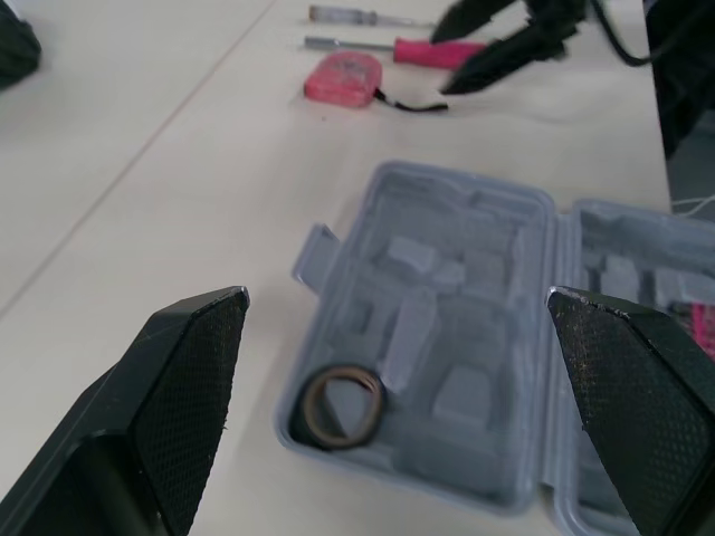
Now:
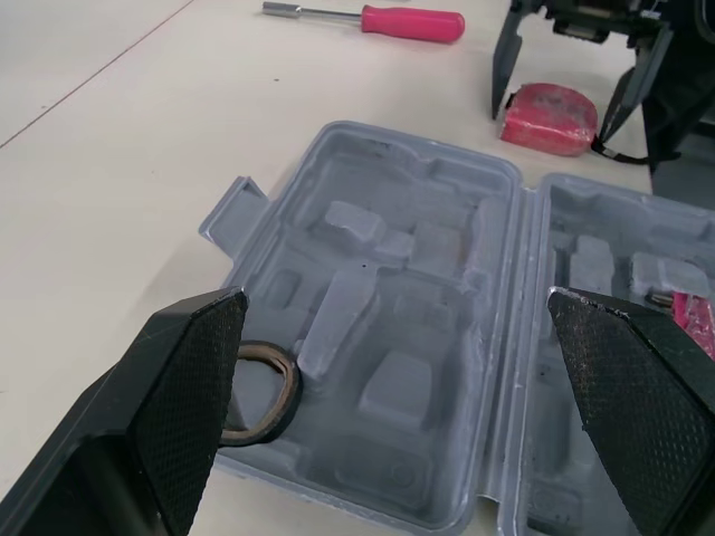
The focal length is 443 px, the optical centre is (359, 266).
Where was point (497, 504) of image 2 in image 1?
[553, 488]
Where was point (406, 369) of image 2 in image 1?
[468, 380]
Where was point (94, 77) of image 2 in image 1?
[164, 127]
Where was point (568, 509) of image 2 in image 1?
[609, 490]
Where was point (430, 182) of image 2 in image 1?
[472, 211]
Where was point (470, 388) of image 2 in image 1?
[523, 394]
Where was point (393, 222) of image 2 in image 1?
[444, 251]
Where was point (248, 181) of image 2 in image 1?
[324, 228]
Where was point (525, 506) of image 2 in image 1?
[576, 489]
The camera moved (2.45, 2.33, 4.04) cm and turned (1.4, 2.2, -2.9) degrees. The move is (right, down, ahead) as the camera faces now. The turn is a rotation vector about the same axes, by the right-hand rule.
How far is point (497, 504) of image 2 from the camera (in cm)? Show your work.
Same point in image 1: (553, 488)
Lens distortion: small
Corrected for the turn = (553, 488) rotated by (-1.4, -2.2, 2.9) degrees = (524, 507)
Shift in x = 524 − 497 = 27 px
Pixels from centre = 524 − 359 = 165 px
Depth = (focal length × move right − pixels from centre × move ahead) / shift = (443 × 2.45 − 165 × 4.04) / 27 = (1085.35 − 666.6) / 27 = 418.75 / 27 = 15.5 cm
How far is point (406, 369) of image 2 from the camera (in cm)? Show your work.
Same point in image 1: (468, 380)
Lens distortion: small
Corrected for the turn = (468, 380) rotated by (-1.4, -2.2, 2.9) degrees = (445, 396)
Shift in x = 445 − 406 = 39 px
Pixels from centre = 445 − 359 = 86 px
Depth = (focal length × move right − pixels from centre × move ahead) / shift = (443 × 2.45 − 86 × 4.04) / 39 = (1085.35 − 347.44) / 39 = 737.91 / 39 = 18.9 cm
